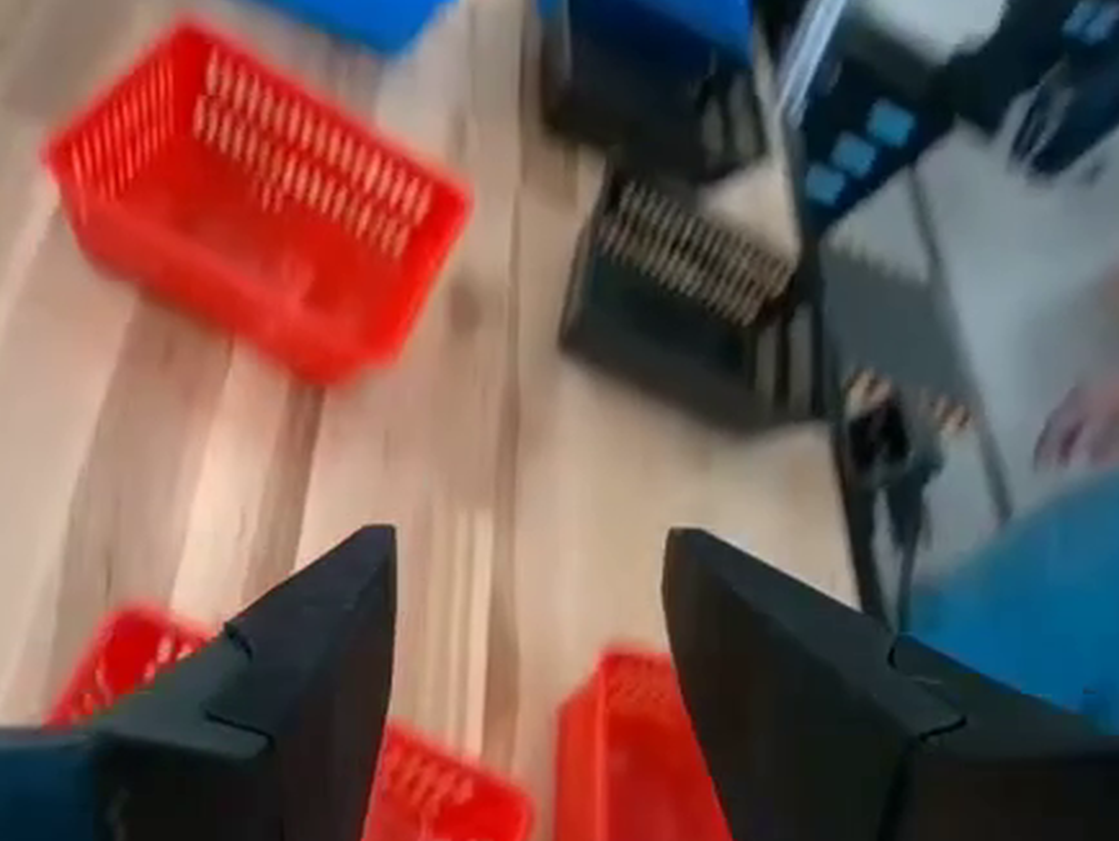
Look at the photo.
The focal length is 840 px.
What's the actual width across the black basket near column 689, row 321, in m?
0.152 meters
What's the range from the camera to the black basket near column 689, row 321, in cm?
50.9 centimeters
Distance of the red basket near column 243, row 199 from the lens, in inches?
15.9 inches
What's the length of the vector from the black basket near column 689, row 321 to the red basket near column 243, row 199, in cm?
26.9 centimeters
